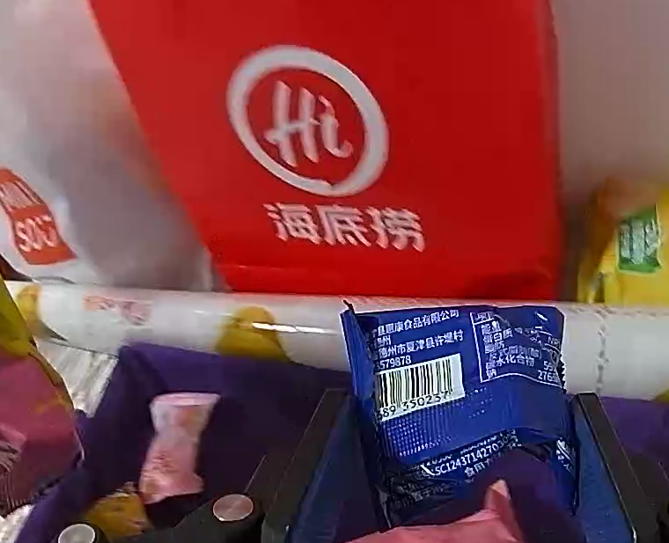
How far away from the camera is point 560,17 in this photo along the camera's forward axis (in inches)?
11.17

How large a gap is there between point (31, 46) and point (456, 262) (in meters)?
0.295

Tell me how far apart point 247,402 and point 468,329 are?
0.767ft

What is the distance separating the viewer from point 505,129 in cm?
22.1

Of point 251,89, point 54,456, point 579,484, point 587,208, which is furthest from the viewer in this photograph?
point 587,208

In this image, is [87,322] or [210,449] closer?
[210,449]

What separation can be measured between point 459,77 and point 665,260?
0.540 feet

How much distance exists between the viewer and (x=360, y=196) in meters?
0.278

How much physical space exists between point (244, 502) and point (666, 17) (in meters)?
0.331

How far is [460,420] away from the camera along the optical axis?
104 mm

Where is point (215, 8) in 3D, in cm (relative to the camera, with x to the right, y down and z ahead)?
(-6.1, -11.9, 22.7)

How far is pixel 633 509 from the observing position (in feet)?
0.228

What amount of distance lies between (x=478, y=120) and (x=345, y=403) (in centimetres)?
15.6

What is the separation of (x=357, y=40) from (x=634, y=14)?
183 millimetres

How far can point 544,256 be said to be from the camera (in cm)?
27.1

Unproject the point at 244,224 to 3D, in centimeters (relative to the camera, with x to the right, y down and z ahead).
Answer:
(-5.7, -2.8, 33.5)

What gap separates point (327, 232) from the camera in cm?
30.9

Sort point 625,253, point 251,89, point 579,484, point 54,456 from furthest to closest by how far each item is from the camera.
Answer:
point 625,253 > point 251,89 > point 54,456 > point 579,484

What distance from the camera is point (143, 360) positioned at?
1.153ft

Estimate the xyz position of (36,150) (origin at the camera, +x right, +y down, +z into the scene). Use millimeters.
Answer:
(-200, -76, 311)

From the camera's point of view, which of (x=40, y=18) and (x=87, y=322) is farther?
(x=87, y=322)

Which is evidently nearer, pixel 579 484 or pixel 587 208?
pixel 579 484

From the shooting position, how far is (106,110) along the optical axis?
331 mm
